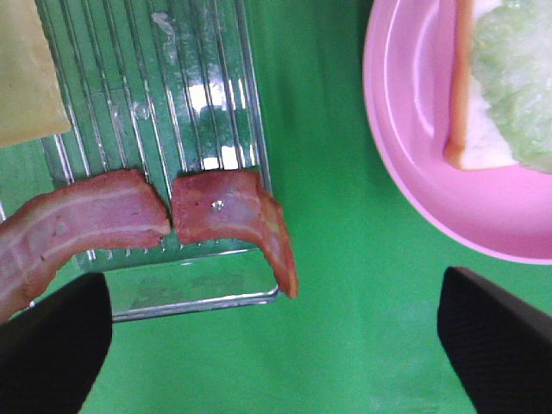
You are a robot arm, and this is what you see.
To center the white bread slice at [476, 146] on the tool axis, the gripper moves 11 centimeters right and 1 centimeter up.
Counting only the direction the gripper points, the pink plate at [493, 210] is ahead of the jaw tips by 12 centimeters.
The horizontal offset in the image from the tool tip to the pink plate at [493, 210] is 13 centimeters right.
The white bread slice at [476, 146] is at a depth of 22 centimeters.
